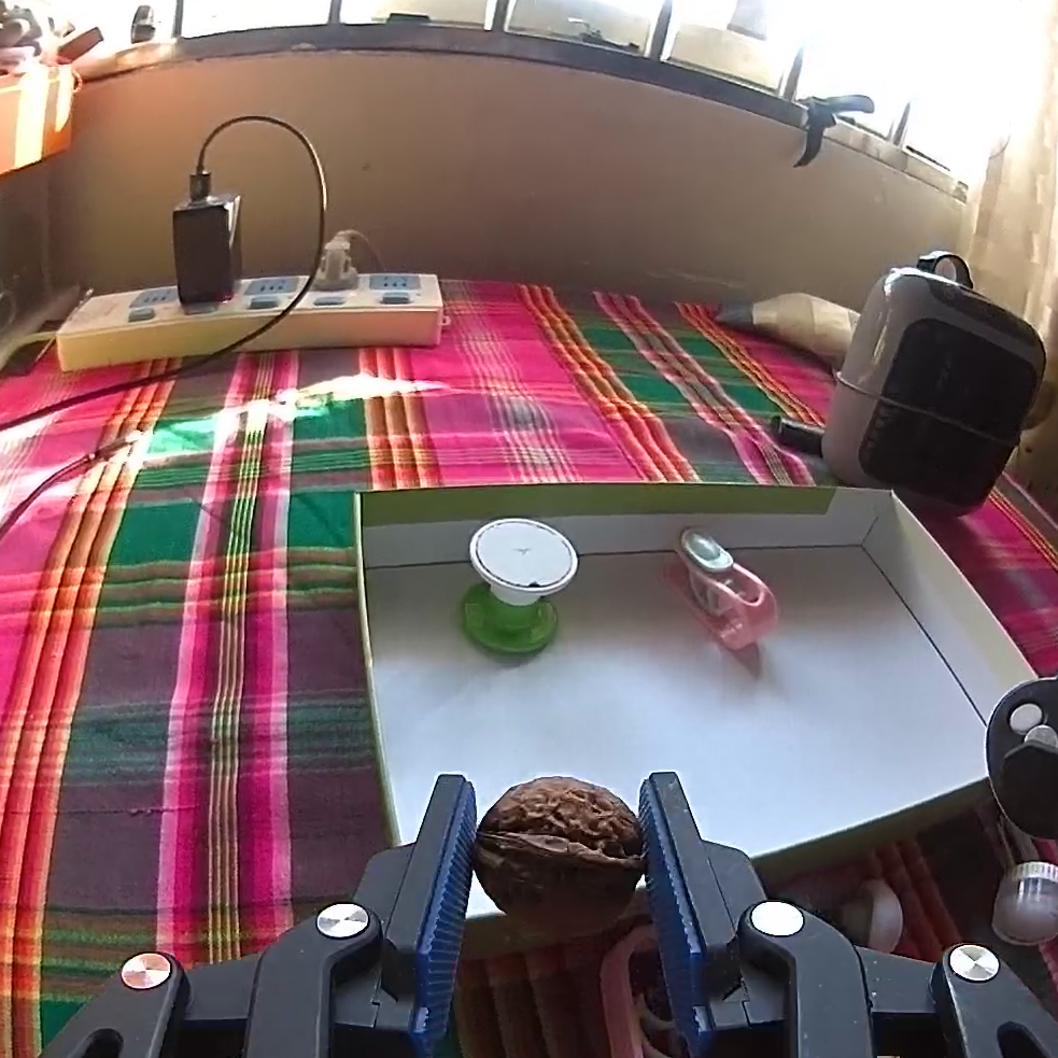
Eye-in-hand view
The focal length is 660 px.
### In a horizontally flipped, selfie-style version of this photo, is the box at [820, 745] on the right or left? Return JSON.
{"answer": "left"}

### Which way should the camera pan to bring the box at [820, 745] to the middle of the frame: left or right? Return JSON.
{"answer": "right"}

